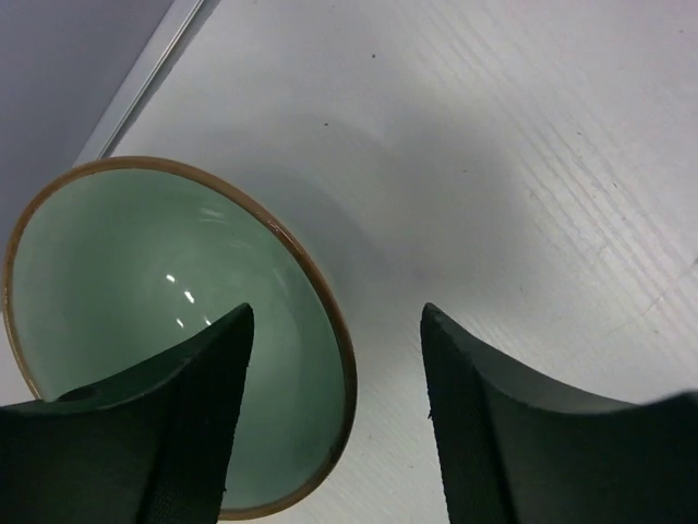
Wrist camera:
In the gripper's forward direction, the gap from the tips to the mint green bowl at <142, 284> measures 2.4 cm.
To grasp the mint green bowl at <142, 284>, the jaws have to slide left.
